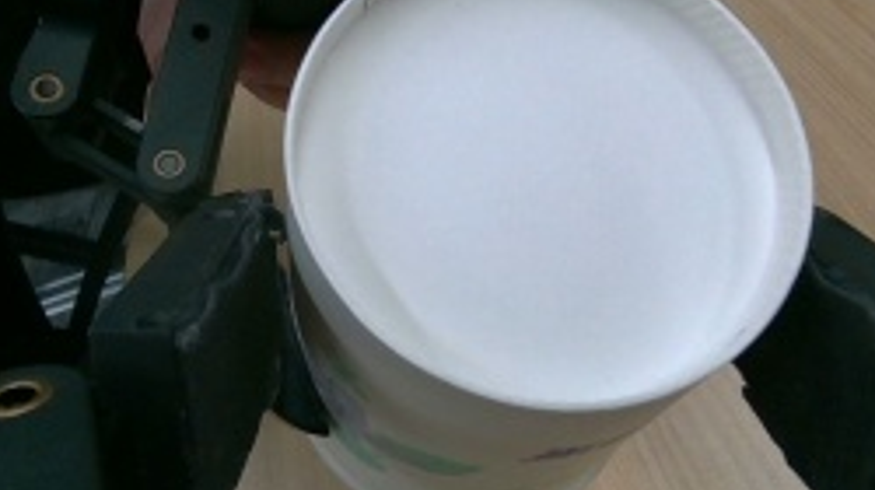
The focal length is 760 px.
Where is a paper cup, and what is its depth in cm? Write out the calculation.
Position in the image: (551, 162)
Edge pixels: (292, 229), (806, 229)
Span in the image = 806 − 292 = 514 px
Actual span ≈ 5.1 cm
Distance = focal length × actual span ÷ span in the image = 760 × 5.1 ÷ 514 = 7.5 cm
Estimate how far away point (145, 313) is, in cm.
6.7
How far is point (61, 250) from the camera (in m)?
1.184
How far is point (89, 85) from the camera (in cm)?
13.1
